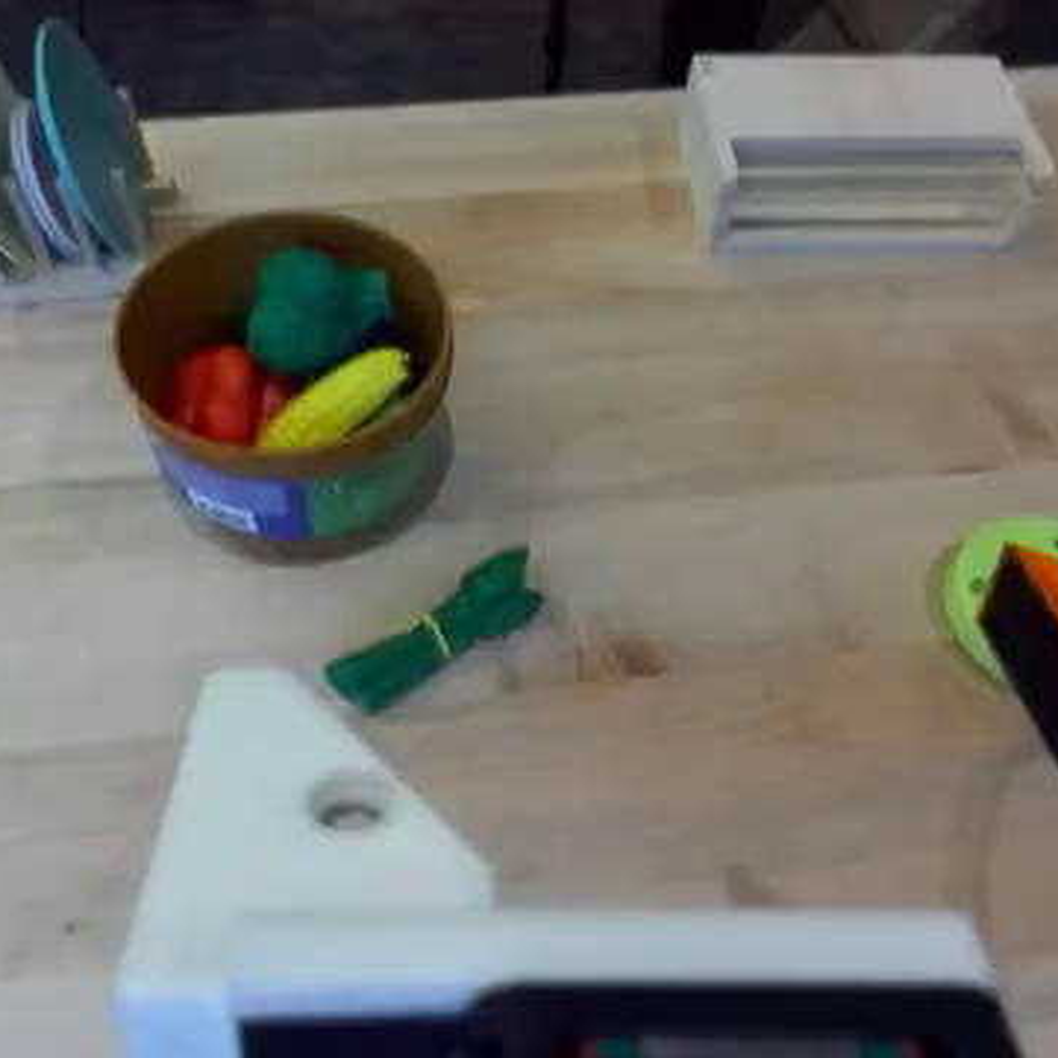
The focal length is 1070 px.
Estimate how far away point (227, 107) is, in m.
2.021
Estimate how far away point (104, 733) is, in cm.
44.9
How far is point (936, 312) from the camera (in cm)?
59.3
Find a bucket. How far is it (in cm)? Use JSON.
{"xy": [289, 504], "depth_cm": 44.0}
